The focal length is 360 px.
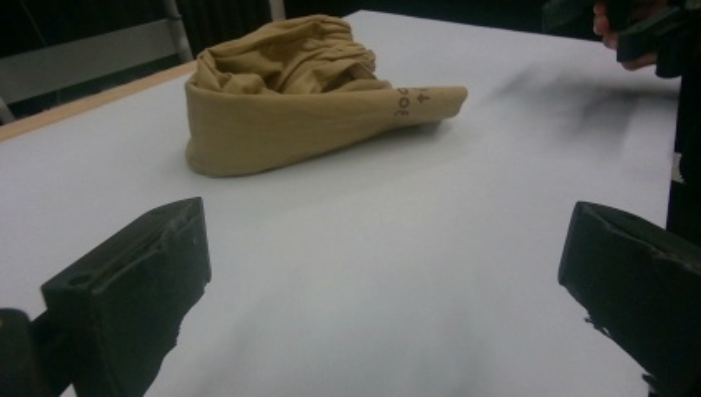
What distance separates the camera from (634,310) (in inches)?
2.72

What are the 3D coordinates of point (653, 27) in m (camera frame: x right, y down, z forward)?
(0.223, -0.126, 0.263)

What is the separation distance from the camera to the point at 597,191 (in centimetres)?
25.2

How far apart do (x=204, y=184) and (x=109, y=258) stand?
22.4 cm

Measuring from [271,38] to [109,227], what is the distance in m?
0.186

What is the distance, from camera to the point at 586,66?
42.6 centimetres

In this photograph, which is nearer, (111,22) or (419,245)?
(419,245)

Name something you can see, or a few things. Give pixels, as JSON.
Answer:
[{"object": "garment", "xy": [306, 95]}]

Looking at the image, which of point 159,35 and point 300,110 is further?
point 159,35

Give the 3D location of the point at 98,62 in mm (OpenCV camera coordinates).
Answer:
(-1132, -614, 1595)

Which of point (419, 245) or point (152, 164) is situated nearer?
point (419, 245)

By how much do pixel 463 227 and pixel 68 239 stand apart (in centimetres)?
25.6

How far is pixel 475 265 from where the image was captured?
0.204 m

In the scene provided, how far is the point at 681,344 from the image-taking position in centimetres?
6.2

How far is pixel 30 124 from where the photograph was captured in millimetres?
405

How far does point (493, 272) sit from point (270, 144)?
0.173 m

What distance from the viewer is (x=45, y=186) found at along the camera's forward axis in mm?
279

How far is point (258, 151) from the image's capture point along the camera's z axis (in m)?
0.266
